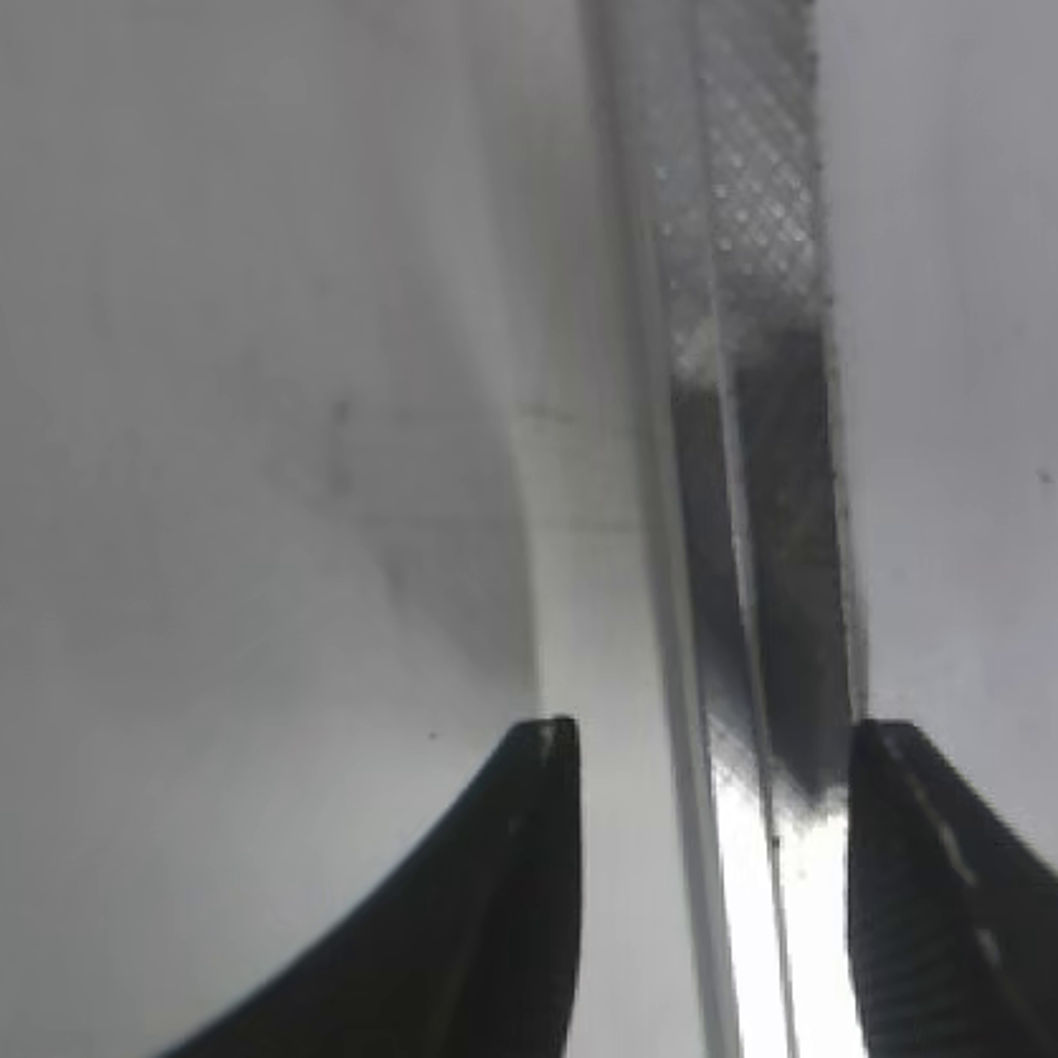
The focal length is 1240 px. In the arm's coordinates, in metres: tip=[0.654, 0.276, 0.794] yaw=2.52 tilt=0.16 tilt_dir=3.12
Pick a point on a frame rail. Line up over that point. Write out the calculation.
Frame rail: at (747, 297)
Where the gripper would land: (674, 738)
Offset right in the image ≈ 0.007 m
Offset up in the image ≈ 0.048 m
Image right, in the arm's axes = (cos(yaw), sin(yaw)) = (cos(2.52), sin(2.52)) = (-0.813, 0.582)
Image up, in the arm's axes = (-sin(yaw), cos(yaw)) = (-0.582, -0.813)
Move = offset right × image right + offset up × image up = 0.007 × (-0.813, 0.582) + 0.048 × (-0.582, -0.813) = (-0.034, -0.035) m
Target = tip + move = (0.654, 0.276) + (-0.034, -0.035) = (0.620, 0.241) m
Distance to move = √((-0.034)² + (-0.035)²) = 0.049 m
Lined up before the move (within 0.02 m)? 0.049 ≥ 0.02, so no
